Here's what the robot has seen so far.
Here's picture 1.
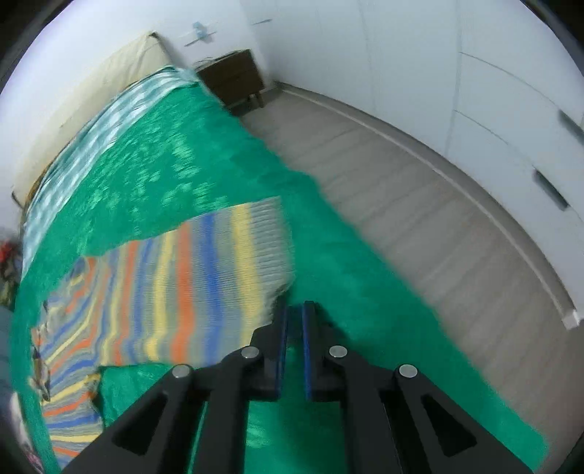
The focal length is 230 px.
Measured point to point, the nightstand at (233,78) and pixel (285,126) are 19.6 inches apart.
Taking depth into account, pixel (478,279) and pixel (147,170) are 33.1 inches apart.
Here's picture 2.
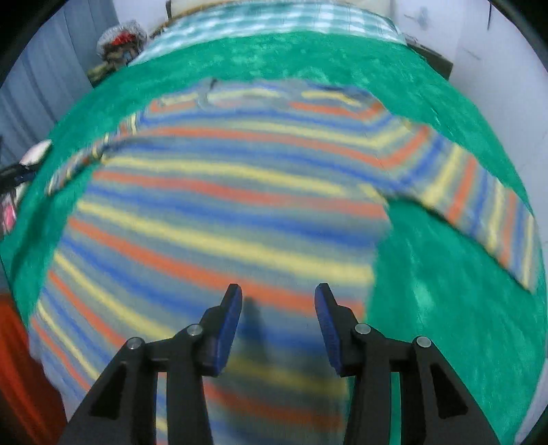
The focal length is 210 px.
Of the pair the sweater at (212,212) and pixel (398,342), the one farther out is the sweater at (212,212).
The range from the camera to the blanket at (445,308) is 4.7 inches.
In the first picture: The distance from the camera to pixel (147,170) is 10.8 inches.
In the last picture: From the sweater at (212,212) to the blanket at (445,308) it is 8.2 inches.
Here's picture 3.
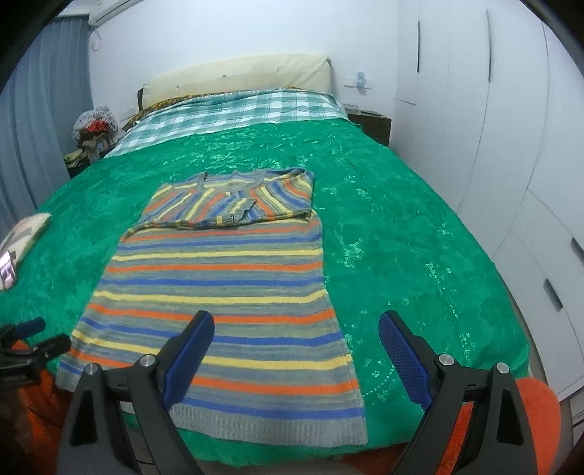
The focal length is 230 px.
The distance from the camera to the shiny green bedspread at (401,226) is 13.7 inches.
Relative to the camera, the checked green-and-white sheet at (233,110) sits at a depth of 49.1 inches.
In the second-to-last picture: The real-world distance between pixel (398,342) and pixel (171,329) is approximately 5.7 inches.
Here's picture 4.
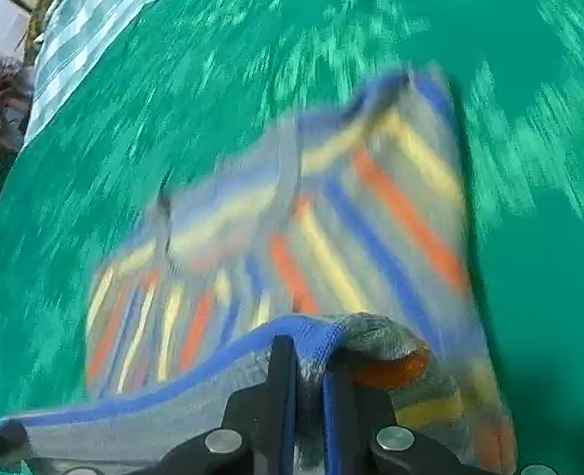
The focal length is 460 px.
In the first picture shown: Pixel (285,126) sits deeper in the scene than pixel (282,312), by 39.3 inches.
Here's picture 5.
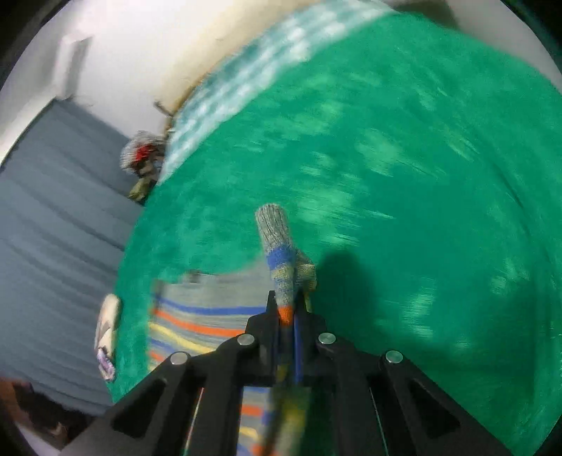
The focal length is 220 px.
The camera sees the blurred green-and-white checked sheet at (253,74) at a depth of 31.3 inches.
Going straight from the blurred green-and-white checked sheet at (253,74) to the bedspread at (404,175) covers 39.6 inches.
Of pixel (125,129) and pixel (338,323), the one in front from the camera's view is pixel (338,323).
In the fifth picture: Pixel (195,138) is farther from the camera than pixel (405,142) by 35.5 inches.
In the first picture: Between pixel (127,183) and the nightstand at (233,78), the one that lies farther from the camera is the nightstand at (233,78).
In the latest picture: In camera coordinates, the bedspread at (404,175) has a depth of 6.0 inches.
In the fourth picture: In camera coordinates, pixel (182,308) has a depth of 13.2 inches.
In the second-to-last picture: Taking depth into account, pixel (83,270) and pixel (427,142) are 17.2 inches apart.
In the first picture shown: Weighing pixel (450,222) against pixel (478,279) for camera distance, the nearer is pixel (478,279).
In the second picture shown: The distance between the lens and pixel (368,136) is 8.0 inches.
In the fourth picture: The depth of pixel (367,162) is 10.1 inches.
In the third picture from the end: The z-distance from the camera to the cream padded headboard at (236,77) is 50.9 inches.
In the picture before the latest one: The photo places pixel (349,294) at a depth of 9.2 inches.
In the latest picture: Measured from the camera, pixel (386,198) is 6.2 inches away.
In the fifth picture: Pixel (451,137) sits 5.1 inches from the camera.
